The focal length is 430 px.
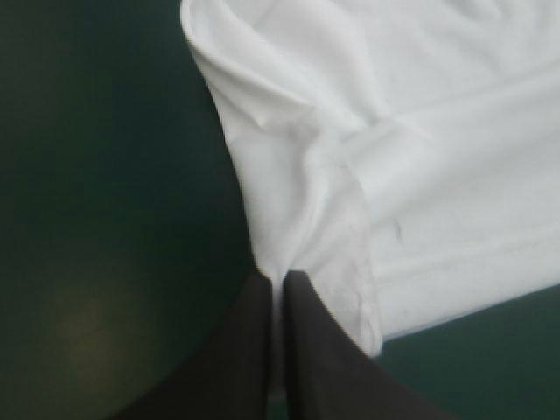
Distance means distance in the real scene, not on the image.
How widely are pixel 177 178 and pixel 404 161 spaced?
0.116 m

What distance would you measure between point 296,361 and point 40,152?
19.7 cm

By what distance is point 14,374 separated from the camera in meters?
0.215

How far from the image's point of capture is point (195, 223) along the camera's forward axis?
0.224 meters

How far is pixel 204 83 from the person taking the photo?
230mm

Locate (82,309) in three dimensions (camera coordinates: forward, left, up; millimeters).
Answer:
(219, 97, -61)

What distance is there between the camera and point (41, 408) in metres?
0.215

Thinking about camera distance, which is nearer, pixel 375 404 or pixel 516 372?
pixel 375 404

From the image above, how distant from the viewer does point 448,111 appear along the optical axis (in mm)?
229

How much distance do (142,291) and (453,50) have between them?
8.28 inches

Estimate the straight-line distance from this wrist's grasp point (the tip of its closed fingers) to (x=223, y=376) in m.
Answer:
0.051

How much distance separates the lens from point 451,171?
0.737 ft

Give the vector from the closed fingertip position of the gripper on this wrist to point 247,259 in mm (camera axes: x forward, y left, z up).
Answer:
(104, 17, -5)

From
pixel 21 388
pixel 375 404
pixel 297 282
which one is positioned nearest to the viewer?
pixel 375 404

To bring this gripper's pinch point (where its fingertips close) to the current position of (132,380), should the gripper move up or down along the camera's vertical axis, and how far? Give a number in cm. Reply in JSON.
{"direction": "down", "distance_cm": 6.4}

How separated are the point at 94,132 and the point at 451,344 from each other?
213 mm

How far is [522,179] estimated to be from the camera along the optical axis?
22.7 centimetres

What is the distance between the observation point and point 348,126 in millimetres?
226

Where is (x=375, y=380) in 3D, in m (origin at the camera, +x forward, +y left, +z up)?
(0.069, -0.016, -0.030)

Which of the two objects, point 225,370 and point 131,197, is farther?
point 131,197

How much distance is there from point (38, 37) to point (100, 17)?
34mm

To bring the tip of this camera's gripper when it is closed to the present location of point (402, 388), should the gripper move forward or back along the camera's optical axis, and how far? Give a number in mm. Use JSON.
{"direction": "back", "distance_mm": 53}

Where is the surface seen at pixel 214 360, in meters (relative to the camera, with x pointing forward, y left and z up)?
(0.075, 0.011, -0.030)

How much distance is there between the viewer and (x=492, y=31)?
0.240m

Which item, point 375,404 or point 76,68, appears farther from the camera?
point 76,68

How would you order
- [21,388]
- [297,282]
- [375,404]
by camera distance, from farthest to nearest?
[21,388] → [297,282] → [375,404]

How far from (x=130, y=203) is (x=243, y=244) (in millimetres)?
62
